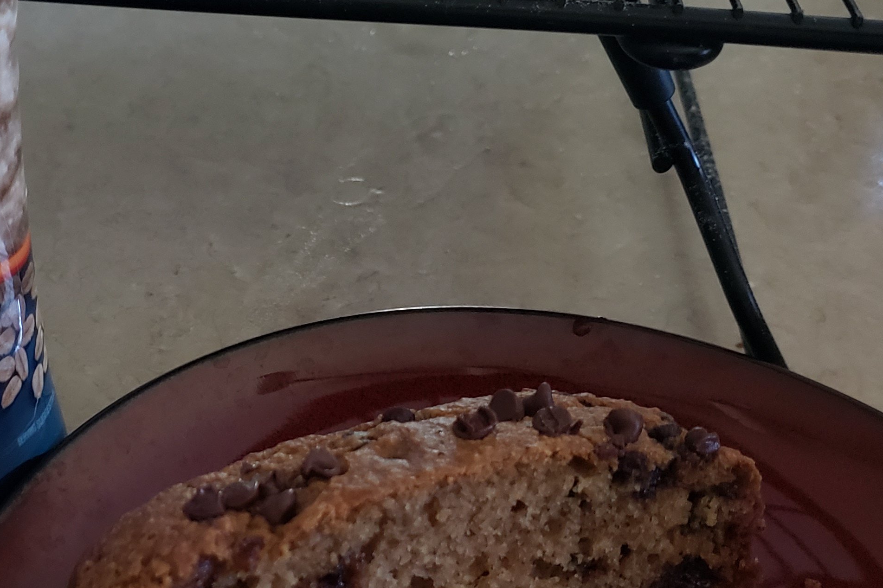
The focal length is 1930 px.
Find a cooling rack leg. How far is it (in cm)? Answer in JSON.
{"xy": [694, 188], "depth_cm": 39.2}
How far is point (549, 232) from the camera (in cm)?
42.5
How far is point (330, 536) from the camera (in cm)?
27.8
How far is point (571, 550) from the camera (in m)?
0.30
